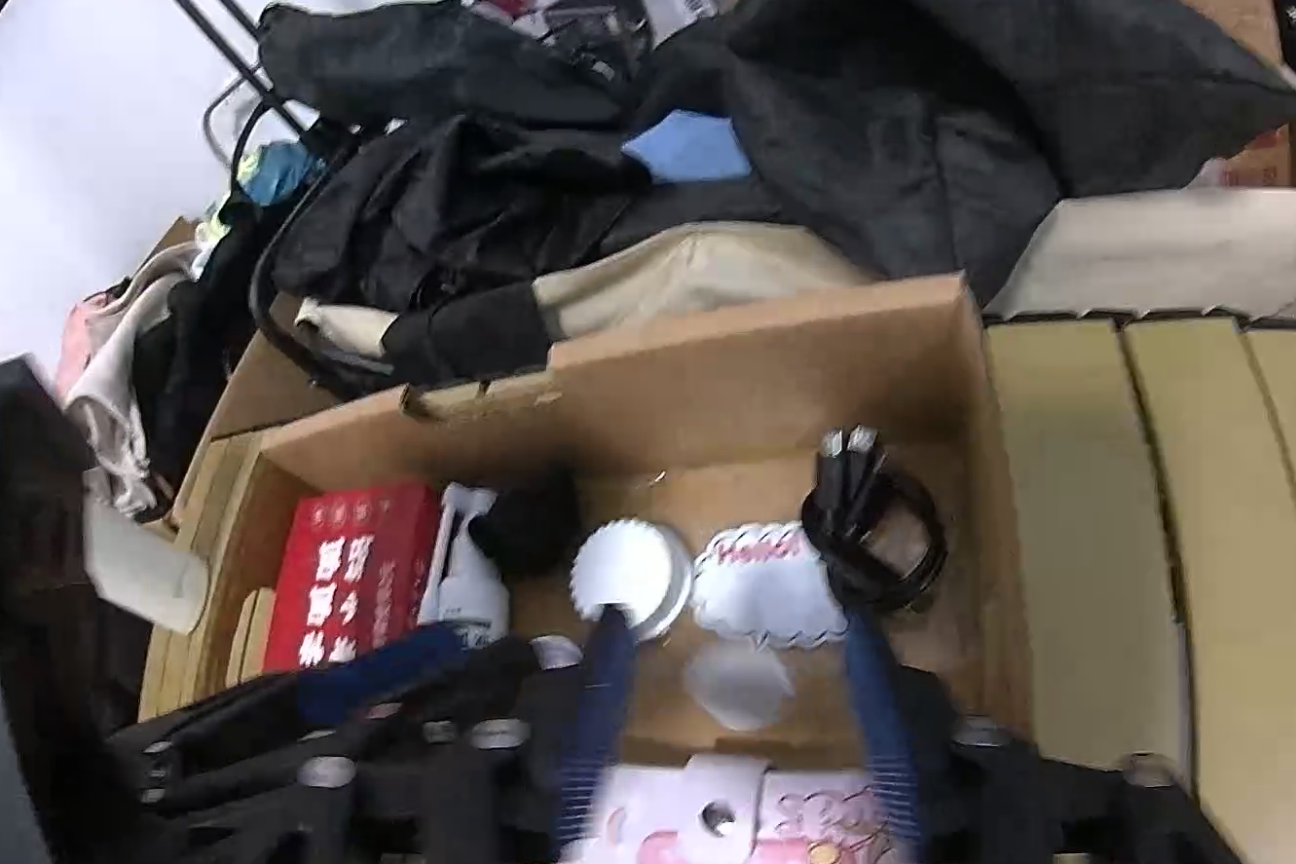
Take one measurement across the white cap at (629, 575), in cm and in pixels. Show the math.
Physical size ≈ 3.8 cm
Edges: (576, 557), (687, 596)
Apparent size = √((687 − 576)² + (596 − 557)²) = 118 px
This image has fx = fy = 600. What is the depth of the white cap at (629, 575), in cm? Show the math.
Distance = focal length × physical size ÷ apparent size = 600 × 3.8 ÷ 118 = 19.3 cm
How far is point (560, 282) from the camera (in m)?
0.269
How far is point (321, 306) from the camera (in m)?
0.377
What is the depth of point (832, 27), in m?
0.155
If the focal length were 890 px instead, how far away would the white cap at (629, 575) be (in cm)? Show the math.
Distance = focal length × physical size ÷ apparent size = 890 × 3.8 ÷ 118 = 28.7 cm
